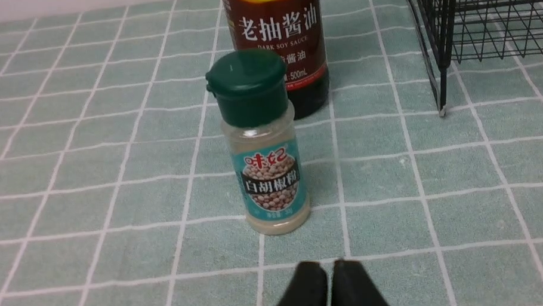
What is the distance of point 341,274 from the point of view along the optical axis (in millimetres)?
105

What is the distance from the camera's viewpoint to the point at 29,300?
0.302m

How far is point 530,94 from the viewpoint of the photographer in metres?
0.362

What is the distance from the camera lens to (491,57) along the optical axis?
0.403 m

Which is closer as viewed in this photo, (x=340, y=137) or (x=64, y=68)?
(x=340, y=137)

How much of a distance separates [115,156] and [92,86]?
0.104m

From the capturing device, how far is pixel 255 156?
267mm

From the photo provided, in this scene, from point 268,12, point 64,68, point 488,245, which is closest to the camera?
point 488,245

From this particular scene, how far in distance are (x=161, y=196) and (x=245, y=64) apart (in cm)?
12.7

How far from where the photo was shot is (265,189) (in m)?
0.282

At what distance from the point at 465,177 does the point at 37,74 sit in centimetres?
37.3

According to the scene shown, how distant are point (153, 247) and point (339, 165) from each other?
122 millimetres

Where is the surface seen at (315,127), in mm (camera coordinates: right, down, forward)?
(31, -18, 373)

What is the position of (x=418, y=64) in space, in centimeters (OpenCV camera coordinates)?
(11.4, -6.9, 41.2)

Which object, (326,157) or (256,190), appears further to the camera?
(326,157)

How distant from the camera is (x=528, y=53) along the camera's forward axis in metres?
0.400

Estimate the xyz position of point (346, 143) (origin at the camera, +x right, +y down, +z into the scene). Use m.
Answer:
(0.050, -0.006, 0.355)

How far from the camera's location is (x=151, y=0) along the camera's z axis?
569 millimetres

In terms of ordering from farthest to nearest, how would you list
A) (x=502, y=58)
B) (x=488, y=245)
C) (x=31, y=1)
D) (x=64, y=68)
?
(x=31, y=1) → (x=64, y=68) → (x=502, y=58) → (x=488, y=245)

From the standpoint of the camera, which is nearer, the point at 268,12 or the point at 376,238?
the point at 376,238

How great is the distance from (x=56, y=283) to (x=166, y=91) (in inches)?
7.15

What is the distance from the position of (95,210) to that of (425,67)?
25.7cm

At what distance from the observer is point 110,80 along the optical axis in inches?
18.28
